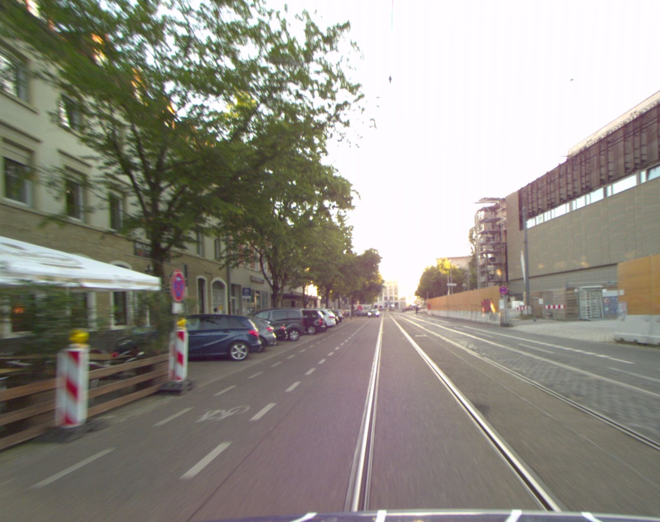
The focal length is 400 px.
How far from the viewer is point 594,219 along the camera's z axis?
42.7 m

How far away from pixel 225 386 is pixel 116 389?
229 centimetres

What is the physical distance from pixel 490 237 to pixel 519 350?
59731mm

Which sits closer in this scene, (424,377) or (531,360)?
(424,377)

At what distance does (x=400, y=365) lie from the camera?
10619 mm

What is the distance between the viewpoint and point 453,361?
429 inches

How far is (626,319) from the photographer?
1338 cm

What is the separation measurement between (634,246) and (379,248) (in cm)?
2585

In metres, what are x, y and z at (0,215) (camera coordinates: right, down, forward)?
(-9.13, -1.13, 12.86)

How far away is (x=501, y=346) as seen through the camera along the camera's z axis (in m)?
14.0

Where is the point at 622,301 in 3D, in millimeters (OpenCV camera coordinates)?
(11124, 1505, 13681)

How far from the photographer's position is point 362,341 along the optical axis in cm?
1965

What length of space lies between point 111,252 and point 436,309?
176 ft

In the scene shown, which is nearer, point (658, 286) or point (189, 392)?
point (189, 392)

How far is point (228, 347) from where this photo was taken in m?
13.1

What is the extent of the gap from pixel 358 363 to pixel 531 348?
6391 mm

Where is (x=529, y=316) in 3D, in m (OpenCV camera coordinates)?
(17.57, 4.84, 32.52)

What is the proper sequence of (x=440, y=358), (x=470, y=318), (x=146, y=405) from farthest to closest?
(x=470, y=318) → (x=440, y=358) → (x=146, y=405)

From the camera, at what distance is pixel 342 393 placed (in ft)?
25.0

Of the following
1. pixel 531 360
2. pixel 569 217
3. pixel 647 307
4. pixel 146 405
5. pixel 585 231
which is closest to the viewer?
pixel 146 405

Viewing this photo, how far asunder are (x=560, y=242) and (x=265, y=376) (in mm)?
50220

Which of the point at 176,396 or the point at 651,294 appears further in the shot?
the point at 651,294

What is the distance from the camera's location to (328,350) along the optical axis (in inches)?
632
